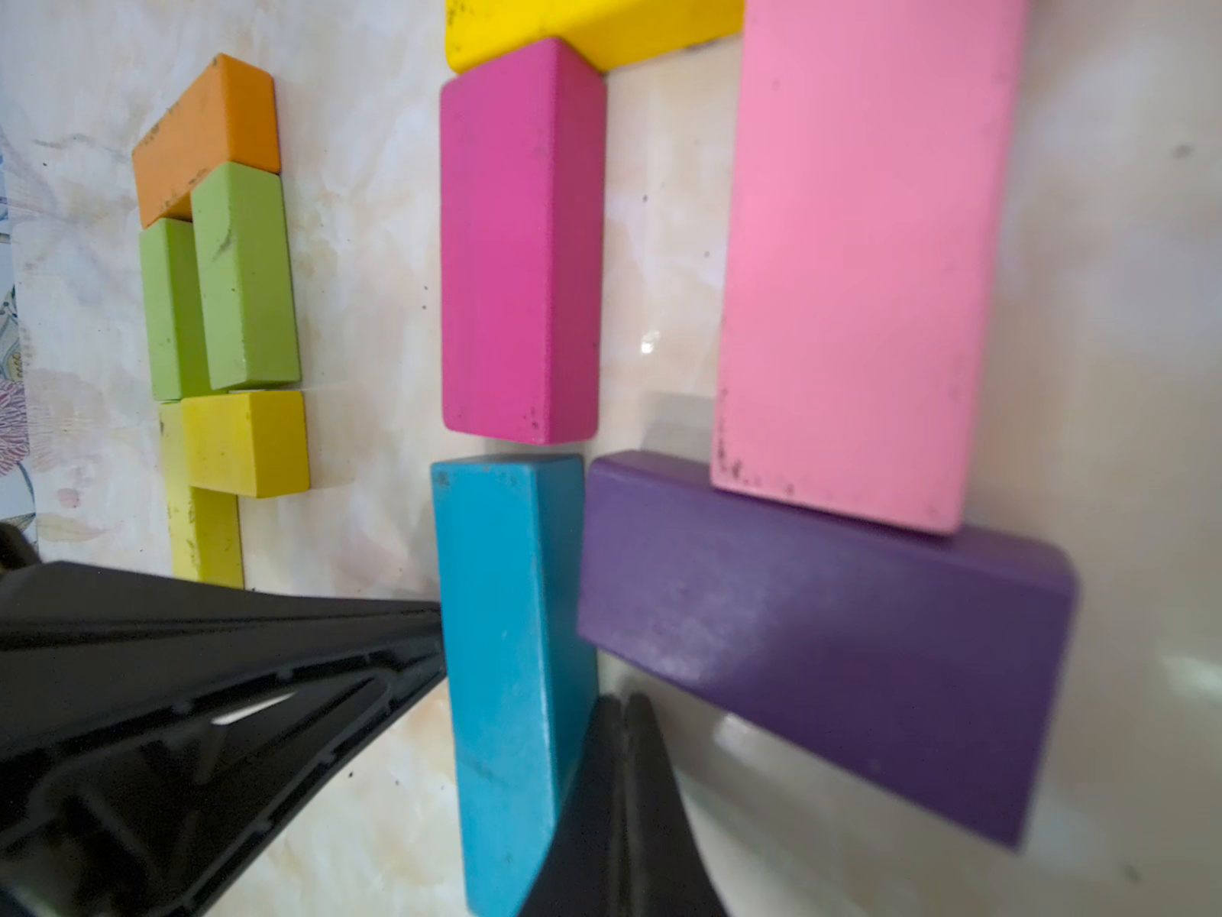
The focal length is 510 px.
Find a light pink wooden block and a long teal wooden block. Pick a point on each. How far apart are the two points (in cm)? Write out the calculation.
Light pink wooden block: pixel (874, 84), depth ≈ 5.6 cm
Long teal wooden block: pixel (507, 501), depth ≈ 8.9 cm
Gap across the image ≈ 6.6 cm
Depth gap = 8.9 - 5.6 = 3.3 cm
Total distance = √(gap across the image² + depth gap²) = √(6.6² + 3.3²) = 7.4 cm
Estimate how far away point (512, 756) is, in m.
0.093
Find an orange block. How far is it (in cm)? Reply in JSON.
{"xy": [217, 125], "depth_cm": 15.2}
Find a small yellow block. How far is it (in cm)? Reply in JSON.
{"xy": [243, 428], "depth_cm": 15.5}
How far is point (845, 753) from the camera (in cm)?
6.2
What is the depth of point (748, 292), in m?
0.065
